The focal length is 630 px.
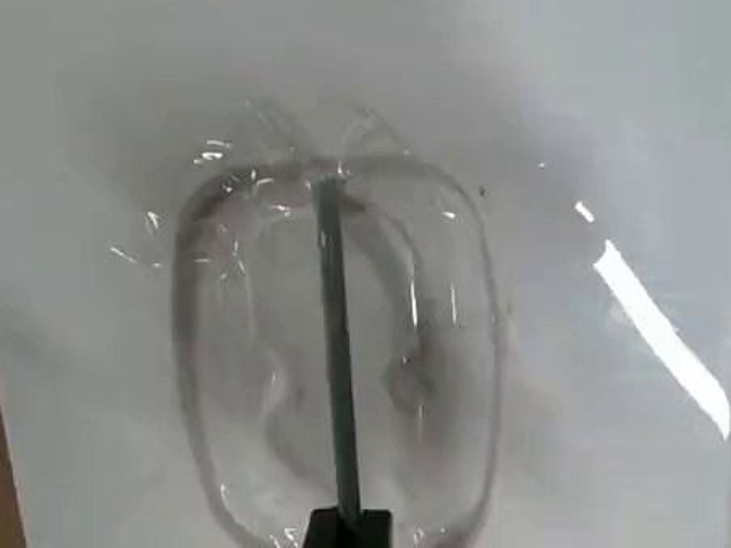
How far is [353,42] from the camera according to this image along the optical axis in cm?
20.2

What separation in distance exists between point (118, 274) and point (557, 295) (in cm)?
15.1

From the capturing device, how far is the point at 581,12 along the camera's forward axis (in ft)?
0.643

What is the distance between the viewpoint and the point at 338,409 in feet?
0.639

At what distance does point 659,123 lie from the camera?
0.201m

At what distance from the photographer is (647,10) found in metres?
0.197

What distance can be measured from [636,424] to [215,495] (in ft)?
0.489

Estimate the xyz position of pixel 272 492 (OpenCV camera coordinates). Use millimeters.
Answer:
(-32, 76, 215)

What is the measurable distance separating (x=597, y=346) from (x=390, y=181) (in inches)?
3.56

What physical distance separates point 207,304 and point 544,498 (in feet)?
0.440

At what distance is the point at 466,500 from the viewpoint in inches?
8.28

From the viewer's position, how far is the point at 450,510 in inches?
8.27

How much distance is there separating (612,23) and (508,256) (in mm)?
79

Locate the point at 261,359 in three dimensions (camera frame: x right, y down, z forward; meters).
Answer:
(-0.035, 0.030, 0.214)

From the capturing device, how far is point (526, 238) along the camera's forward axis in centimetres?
21.3

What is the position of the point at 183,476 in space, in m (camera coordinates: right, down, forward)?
(-0.064, 0.072, 0.220)

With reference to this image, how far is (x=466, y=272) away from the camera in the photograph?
210 millimetres

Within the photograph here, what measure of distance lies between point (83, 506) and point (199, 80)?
0.500 feet
